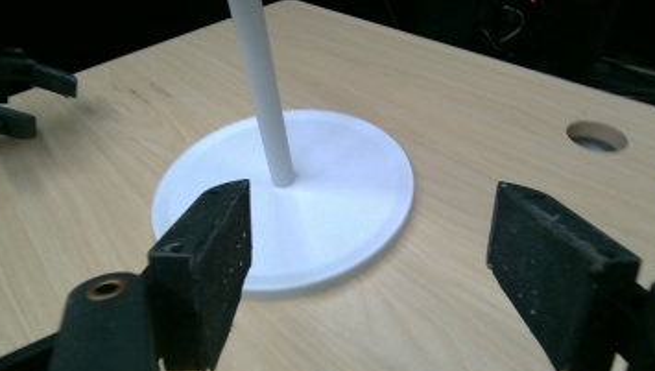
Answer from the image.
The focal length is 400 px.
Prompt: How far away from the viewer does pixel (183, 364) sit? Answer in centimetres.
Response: 7.3 centimetres.

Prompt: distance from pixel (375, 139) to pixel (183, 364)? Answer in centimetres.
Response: 30.1 centimetres.

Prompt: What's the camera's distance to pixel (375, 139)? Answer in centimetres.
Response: 35.7 centimetres.

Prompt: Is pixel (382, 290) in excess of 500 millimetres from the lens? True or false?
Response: False.

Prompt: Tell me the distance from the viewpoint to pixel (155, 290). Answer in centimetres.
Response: 6.9 centimetres.

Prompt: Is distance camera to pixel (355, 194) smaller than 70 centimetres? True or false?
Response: True.

